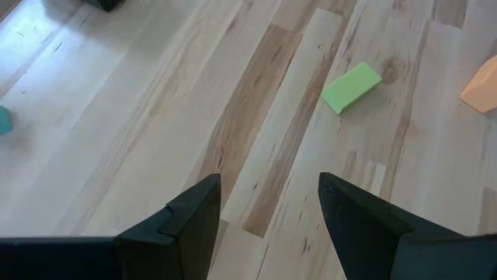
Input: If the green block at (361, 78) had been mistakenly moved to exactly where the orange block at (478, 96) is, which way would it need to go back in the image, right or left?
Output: left
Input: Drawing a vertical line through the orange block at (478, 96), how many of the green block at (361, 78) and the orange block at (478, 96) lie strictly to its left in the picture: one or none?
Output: one
